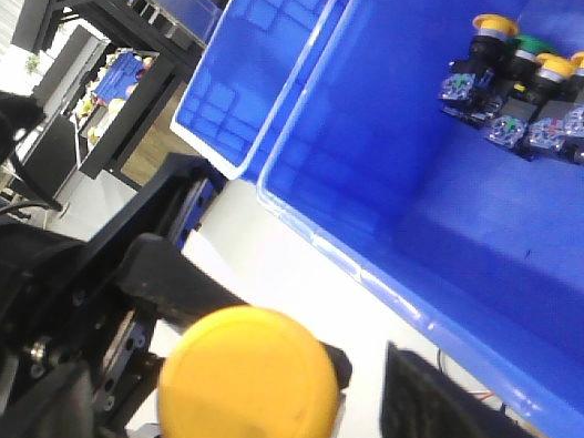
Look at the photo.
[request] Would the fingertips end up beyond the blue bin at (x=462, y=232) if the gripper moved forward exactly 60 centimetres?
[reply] yes
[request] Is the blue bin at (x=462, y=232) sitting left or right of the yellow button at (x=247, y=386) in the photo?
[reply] right
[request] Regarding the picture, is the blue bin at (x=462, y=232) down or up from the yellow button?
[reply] up
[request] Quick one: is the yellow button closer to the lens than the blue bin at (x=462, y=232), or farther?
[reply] closer
